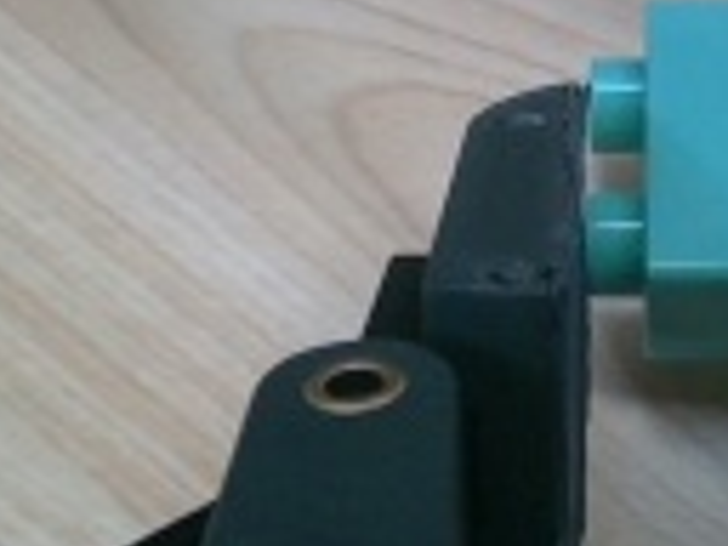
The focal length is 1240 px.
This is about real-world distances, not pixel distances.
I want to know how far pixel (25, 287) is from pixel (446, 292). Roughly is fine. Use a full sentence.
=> Pixel (25, 287) and pixel (446, 292) are 77mm apart.
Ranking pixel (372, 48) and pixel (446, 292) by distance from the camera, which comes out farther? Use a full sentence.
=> Given pixel (372, 48) and pixel (446, 292), the farther one from the lens is pixel (372, 48).
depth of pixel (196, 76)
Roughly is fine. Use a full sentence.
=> The distance between the lens and pixel (196, 76) is 145mm.
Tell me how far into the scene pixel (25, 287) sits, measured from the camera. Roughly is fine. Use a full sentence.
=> The photo places pixel (25, 287) at a depth of 140mm.
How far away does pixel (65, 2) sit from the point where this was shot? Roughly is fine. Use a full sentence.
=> Pixel (65, 2) is at a depth of 153mm.
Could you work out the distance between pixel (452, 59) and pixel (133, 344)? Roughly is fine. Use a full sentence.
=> Taking depth into account, pixel (452, 59) and pixel (133, 344) are 45mm apart.
